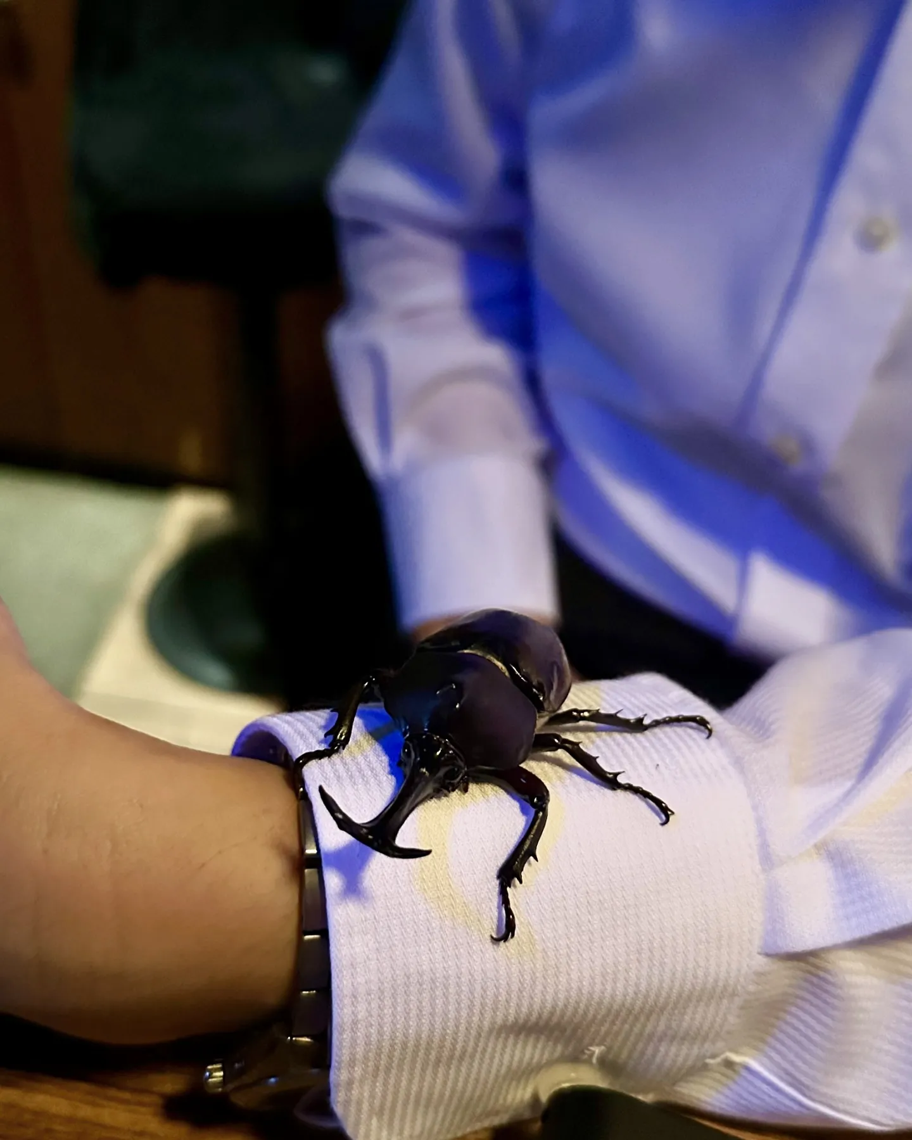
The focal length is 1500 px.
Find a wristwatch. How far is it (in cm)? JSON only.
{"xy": [306, 1020], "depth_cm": 24.7}
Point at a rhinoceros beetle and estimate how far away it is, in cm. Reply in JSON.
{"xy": [479, 729], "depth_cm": 28.1}
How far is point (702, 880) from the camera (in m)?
0.261
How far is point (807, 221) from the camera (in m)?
0.355
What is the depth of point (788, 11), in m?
0.341
